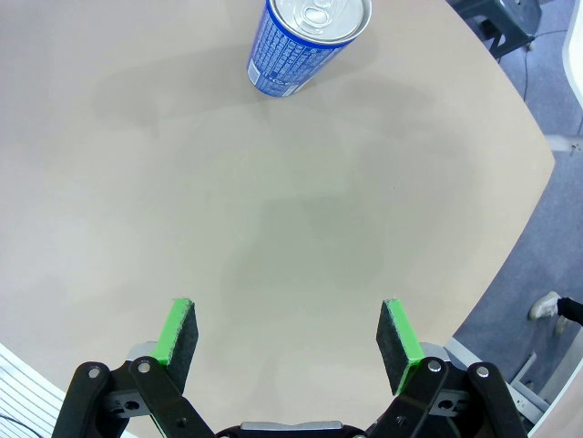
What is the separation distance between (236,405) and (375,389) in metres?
0.16

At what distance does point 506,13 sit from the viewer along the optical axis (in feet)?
2.52

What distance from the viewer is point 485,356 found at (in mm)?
1511

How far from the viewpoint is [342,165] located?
0.934 feet

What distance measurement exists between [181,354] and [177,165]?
0.620 feet

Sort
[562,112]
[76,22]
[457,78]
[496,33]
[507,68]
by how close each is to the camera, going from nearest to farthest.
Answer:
[76,22]
[457,78]
[496,33]
[507,68]
[562,112]

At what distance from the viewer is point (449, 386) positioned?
3.28 inches

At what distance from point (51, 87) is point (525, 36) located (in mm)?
1298

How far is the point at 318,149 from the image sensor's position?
0.910ft

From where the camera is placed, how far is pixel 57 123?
226 millimetres

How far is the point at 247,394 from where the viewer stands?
309 mm

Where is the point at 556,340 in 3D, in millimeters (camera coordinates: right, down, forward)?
(1878, 822, 1706)

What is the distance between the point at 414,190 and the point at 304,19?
0.692 ft

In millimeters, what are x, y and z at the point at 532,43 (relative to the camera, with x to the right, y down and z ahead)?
(1293, -987, 1235)

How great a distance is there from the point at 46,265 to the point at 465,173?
429 millimetres

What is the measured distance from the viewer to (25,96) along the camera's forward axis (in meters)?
0.21

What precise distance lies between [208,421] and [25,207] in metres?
0.29

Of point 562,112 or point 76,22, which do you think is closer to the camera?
point 76,22

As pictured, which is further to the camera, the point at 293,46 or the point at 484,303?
the point at 484,303

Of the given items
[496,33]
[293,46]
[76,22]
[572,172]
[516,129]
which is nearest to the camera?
[293,46]

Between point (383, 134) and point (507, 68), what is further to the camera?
point (507, 68)

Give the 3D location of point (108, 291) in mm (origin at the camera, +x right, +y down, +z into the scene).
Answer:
(-168, 59, 262)

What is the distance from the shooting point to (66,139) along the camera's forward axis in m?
0.23
